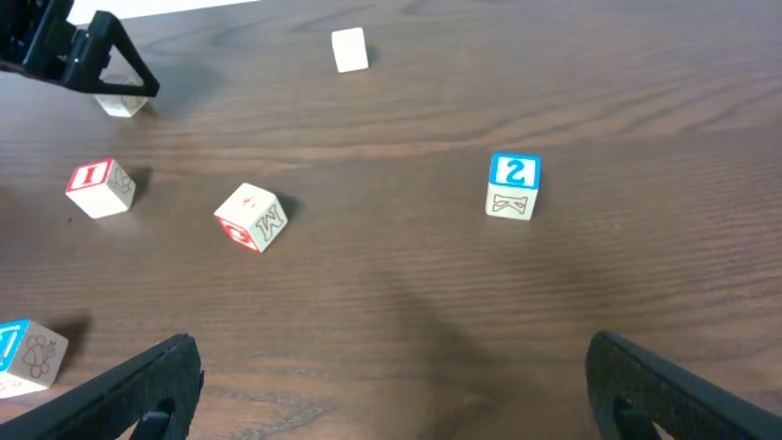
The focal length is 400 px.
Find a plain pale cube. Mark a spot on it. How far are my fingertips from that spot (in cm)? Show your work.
Where the fingertips would meet: at (386, 363), depth ≈ 9.5 cm
Plain pale cube: at (348, 44), depth ≈ 38.6 cm
Forward = object depth - fingertip depth = 38.6 - 9.5 = 29.1 cm
Right of the fingertips ≈ -3.7 cm
Down from the fingertips ≈ -20.4 cm
Distance = √(forward² + right² + down²) = √(29.1² + (-3.7)² + (-20.4)²) = 35.7 cm
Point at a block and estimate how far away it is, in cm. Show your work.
Position in the image: (102, 187)
Edges: (93, 163), (107, 214)
Apparent size = √((107 - 93)² + (214 - 163)²) = 53 px
Actual size ≈ 4.0 cm
Distance from the camera = focal length · actual size / apparent size = 400 · 4.0 / 53 = 30.2 cm
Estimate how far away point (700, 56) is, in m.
0.347
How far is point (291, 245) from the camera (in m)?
0.270
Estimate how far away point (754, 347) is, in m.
0.194
